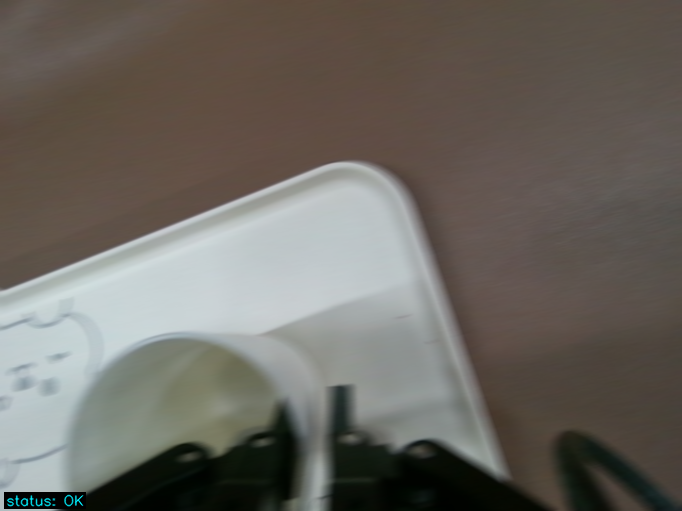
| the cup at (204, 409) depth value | 193 mm |
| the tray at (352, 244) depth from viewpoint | 201 mm |
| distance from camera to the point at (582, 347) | 180 mm |
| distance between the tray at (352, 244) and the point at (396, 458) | 108 mm |
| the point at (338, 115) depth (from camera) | 211 mm |
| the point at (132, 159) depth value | 233 mm |
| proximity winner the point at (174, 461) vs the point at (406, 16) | the point at (174, 461) |
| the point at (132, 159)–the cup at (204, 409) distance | 144 mm |
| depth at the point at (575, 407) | 179 mm |
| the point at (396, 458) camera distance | 114 mm |
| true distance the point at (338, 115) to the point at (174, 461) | 169 mm |
